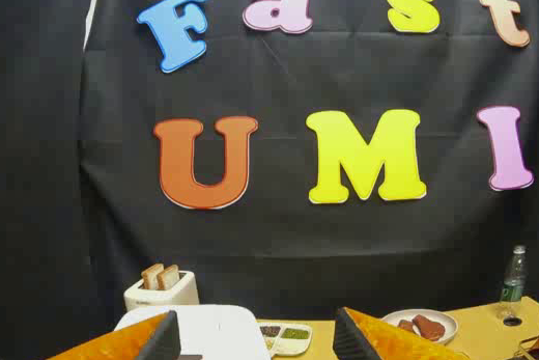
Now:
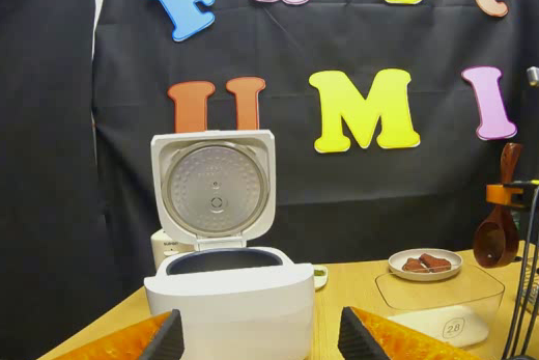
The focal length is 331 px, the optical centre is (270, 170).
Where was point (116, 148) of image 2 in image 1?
[99, 188]
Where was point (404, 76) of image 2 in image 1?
[413, 117]
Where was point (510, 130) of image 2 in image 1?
[526, 179]
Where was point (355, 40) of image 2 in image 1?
[359, 75]
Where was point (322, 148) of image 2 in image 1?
[317, 199]
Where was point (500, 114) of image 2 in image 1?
[516, 161]
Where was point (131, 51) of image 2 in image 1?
[118, 81]
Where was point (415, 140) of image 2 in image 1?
[420, 191]
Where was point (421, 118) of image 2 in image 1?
[429, 166]
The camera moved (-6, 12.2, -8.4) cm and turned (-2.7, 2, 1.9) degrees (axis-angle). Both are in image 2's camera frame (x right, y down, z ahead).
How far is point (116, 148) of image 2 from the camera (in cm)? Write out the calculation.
In image 1: (99, 188)
Lens distortion: too large to triangulate
Estimated depth: about 104.2 cm
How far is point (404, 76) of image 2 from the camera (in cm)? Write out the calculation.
In image 1: (413, 117)
Lens distortion: too large to triangulate
Estimated depth: about 102.0 cm
